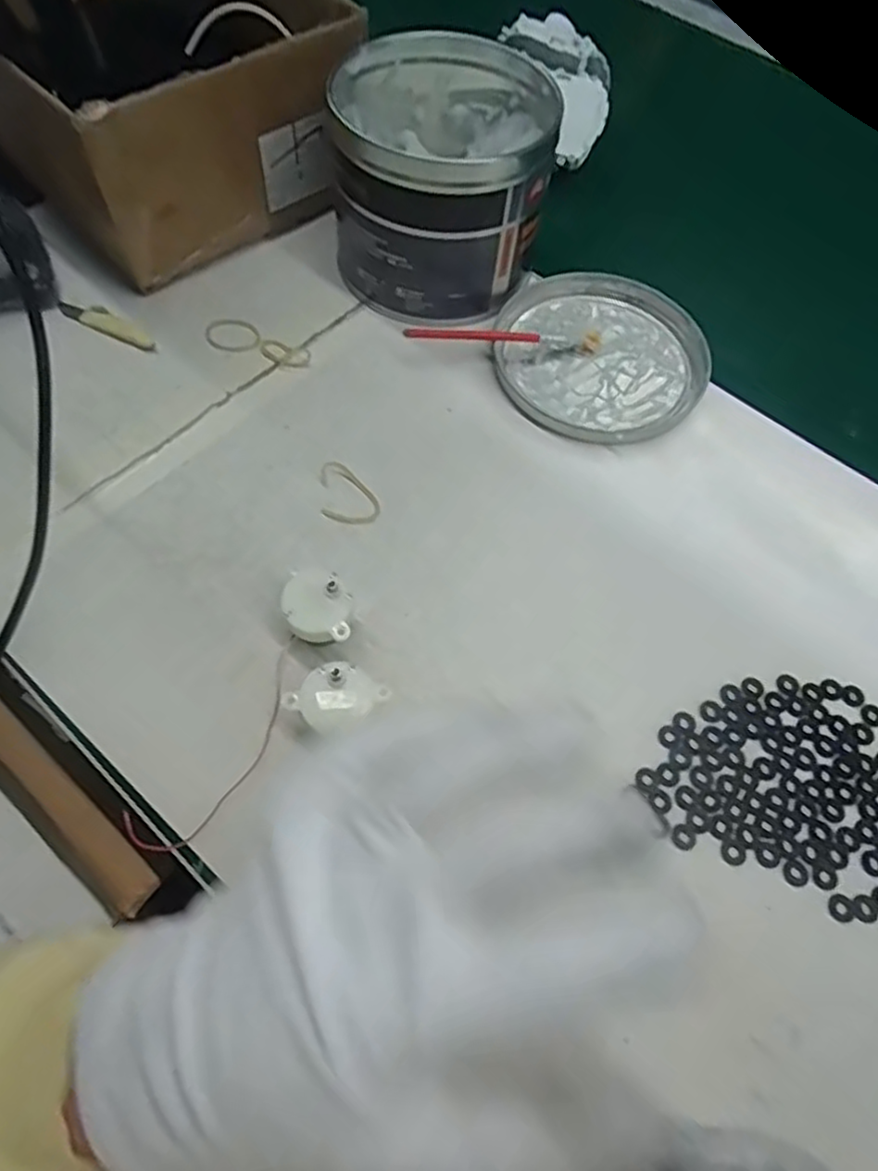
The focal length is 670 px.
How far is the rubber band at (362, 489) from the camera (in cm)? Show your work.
Edges: (342, 463), (342, 524)
Physical size ~ 3.3 cm
Size in pixels = 524 - 463 = 61 px
Distance from the camera = focal length * physical size / size in pixels = 670 * 3.3 / 61 = 36.2 cm
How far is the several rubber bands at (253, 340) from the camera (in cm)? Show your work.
Edges: (205, 329), (310, 358)
Physical size ~ 6.6 cm
Size in pixels = sqrt((310 - 205)**2 + (358 - 329)**2) = 109 px
Distance from the camera = focal length * physical size / size in pixels = 670 * 6.6 / 109 = 40.6 cm
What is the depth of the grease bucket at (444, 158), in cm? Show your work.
Edges: (439, 29), (439, 321)
Physical size ~ 17.9 cm
Size in pixels = 321 - 29 = 292 px
Distance from the camera = focal length * physical size / size in pixels = 670 * 17.9 / 292 = 41.1 cm
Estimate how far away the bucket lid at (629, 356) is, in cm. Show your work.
Edges: (491, 356), (711, 356)
Physical size ~ 13.7 cm
Size in pixels = 711 - 491 = 220 px
Distance from the camera = focal length * physical size / size in pixels = 670 * 13.7 / 220 = 41.7 cm
